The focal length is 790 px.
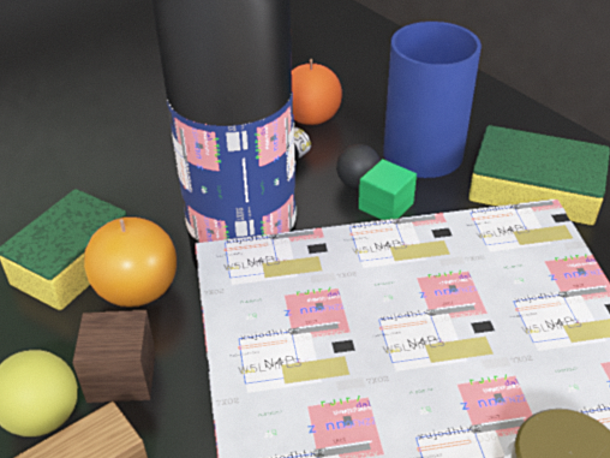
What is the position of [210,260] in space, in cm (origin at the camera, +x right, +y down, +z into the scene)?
(-6.9, 2.3, 57.5)

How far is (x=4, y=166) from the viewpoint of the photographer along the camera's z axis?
0.754 metres

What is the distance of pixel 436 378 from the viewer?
0.493m

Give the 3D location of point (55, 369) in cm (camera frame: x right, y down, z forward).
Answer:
(-16.2, 9.2, 51.0)

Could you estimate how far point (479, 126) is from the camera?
2.601 feet

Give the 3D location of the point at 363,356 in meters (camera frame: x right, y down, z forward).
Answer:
(0.038, 0.082, 0.506)

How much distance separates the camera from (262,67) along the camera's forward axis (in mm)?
508

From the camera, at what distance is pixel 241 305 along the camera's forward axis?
0.541 m

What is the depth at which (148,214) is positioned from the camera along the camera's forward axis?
0.699 meters

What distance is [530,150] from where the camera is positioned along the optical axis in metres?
0.702

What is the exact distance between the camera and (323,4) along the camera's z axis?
991 millimetres

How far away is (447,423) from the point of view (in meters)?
0.467
